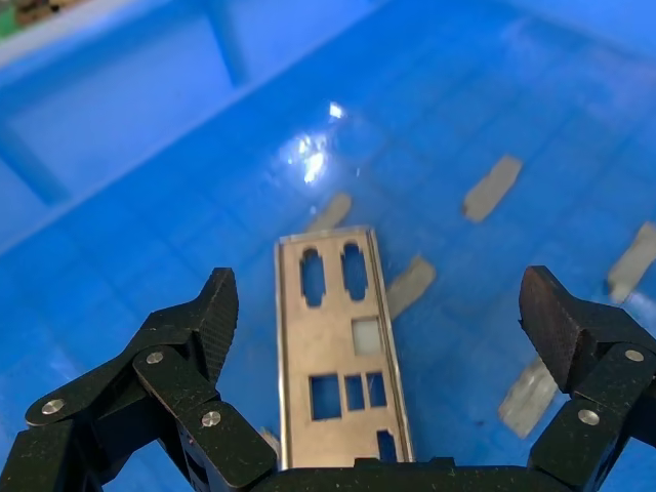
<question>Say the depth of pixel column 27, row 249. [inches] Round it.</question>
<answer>Approximately 13 in.</answer>
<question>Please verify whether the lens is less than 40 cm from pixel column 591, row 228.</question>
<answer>Yes.</answer>
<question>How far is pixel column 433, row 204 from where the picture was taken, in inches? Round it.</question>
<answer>Approximately 12 in.</answer>
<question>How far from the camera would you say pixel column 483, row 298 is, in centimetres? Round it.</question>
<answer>Approximately 27 cm.</answer>
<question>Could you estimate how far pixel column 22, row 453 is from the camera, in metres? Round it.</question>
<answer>Approximately 0.08 m.</answer>
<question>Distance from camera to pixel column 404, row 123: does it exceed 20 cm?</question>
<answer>Yes.</answer>
